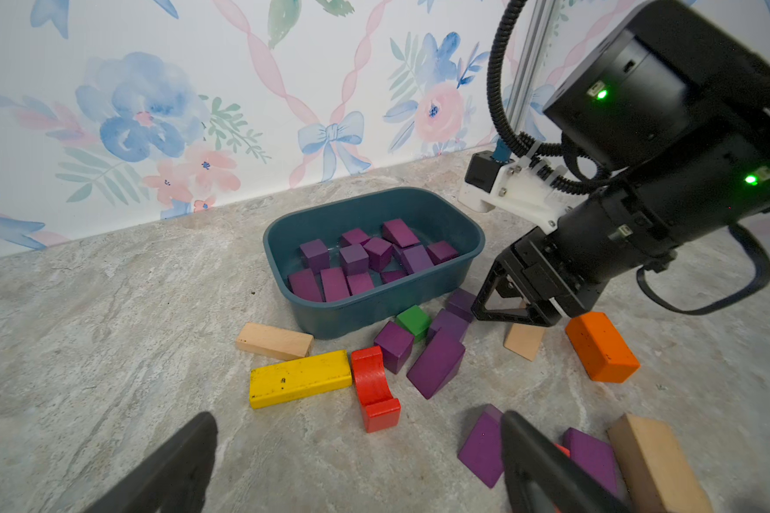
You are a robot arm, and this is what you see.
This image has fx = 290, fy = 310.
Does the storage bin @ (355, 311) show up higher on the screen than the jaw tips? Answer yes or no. Yes.
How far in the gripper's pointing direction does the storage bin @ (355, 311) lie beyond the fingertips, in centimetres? About 16.9 cm.
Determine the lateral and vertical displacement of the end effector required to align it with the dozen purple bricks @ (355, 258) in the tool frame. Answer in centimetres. 0.5 cm to the left, then 7.8 cm down.
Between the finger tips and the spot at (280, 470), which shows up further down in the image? The spot at (280, 470).
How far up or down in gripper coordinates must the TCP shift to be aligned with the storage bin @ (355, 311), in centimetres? 8.6 cm down.
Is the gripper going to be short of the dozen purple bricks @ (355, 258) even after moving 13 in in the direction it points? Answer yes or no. no
